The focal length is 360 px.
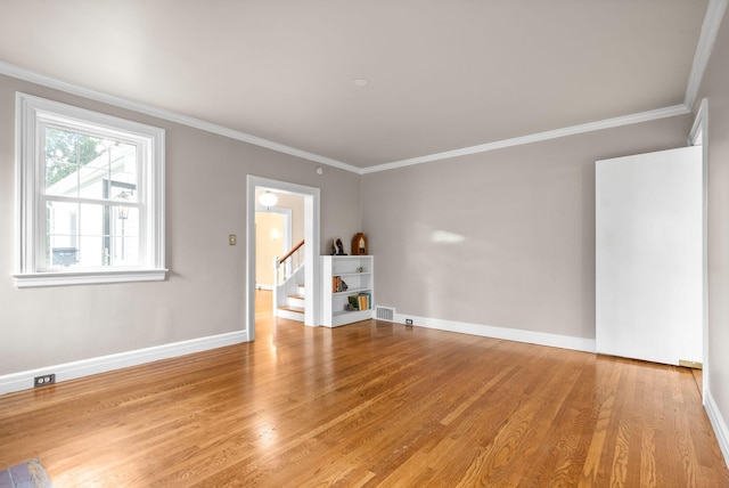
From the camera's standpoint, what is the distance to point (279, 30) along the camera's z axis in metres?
2.49

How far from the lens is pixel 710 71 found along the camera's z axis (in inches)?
105

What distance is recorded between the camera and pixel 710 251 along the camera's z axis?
8.61 feet

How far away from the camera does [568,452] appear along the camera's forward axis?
2178mm

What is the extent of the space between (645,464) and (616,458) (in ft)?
0.45

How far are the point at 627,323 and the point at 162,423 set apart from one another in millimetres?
4481

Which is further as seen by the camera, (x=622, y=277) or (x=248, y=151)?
(x=248, y=151)

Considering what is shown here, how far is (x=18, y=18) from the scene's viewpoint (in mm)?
2385

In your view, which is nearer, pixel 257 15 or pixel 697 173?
pixel 257 15

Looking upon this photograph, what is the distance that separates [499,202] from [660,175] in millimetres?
1760

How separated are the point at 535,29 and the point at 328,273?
4.18 metres

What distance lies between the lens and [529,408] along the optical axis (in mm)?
2770

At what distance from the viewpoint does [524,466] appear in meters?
2.03

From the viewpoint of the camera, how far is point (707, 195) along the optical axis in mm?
2676

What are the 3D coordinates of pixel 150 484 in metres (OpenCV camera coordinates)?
(-1.11, 1.24, 1.87)

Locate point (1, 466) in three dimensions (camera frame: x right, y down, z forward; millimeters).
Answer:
(-2043, 1254, 2039)

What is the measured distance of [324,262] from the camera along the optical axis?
19.1 ft

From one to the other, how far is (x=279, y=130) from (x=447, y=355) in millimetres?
3407

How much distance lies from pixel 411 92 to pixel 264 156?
2.44 m

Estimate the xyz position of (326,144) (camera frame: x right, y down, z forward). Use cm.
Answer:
(-54, -141, 513)

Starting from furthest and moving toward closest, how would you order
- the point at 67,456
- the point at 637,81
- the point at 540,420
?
the point at 637,81 → the point at 540,420 → the point at 67,456

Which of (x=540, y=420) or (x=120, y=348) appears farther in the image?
(x=120, y=348)

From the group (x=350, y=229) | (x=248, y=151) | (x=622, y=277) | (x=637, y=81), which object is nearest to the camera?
(x=637, y=81)
